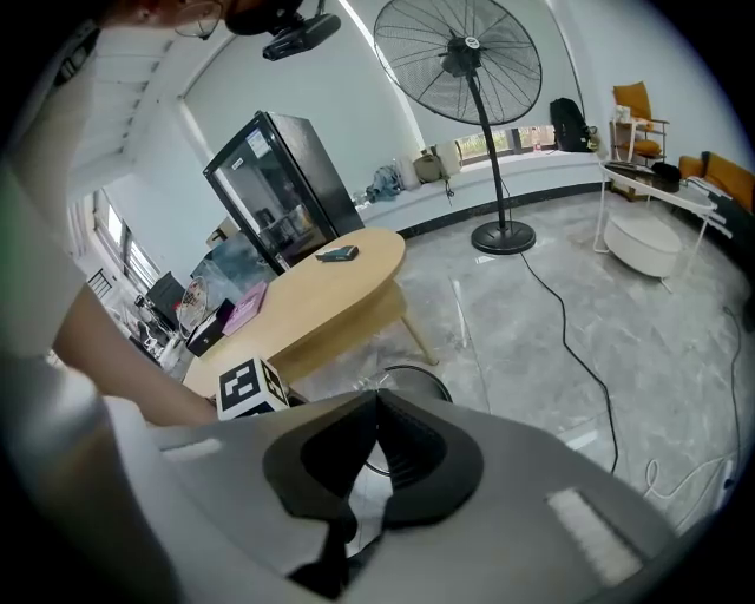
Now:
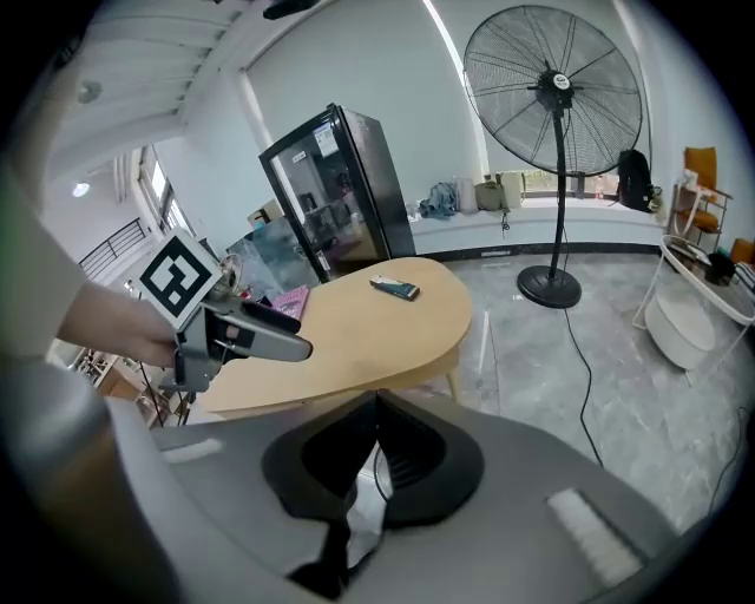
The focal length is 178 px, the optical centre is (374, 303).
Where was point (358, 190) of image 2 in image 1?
[295, 184]
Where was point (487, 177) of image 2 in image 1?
[424, 152]
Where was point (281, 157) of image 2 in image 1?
[222, 168]
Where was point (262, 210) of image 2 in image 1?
[218, 230]
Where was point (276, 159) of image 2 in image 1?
[219, 171]
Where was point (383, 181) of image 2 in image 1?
[321, 172]
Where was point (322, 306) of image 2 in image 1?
[279, 292]
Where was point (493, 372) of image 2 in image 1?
[462, 323]
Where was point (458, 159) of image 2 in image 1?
[393, 142]
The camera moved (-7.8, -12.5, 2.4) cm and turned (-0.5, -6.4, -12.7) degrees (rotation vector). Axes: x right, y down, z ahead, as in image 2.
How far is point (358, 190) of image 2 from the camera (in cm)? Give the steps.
In image 1: (295, 184)
Lens distortion: too large to triangulate
Depth by eye ~ 57.6 cm
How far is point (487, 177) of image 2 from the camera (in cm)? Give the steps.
In image 1: (424, 152)
Lens distortion: too large to triangulate
Depth by eye ~ 98.8 cm
